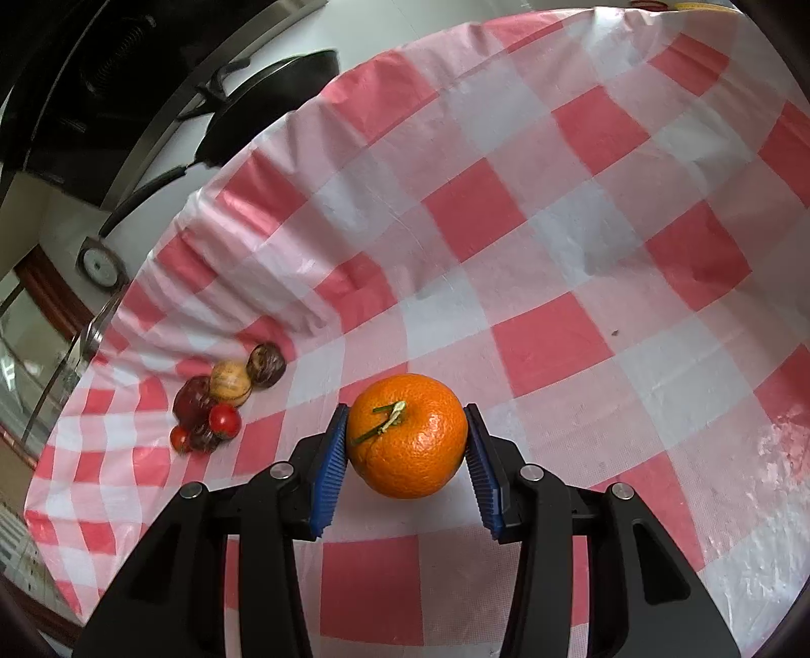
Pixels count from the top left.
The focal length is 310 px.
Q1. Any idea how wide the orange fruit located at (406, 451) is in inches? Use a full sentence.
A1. The orange fruit located at (406, 451) has a width of 1.6 in.

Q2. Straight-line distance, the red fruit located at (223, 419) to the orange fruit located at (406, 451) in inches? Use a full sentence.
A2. The distance from the red fruit located at (223, 419) to the orange fruit located at (406, 451) is 8.6 in.

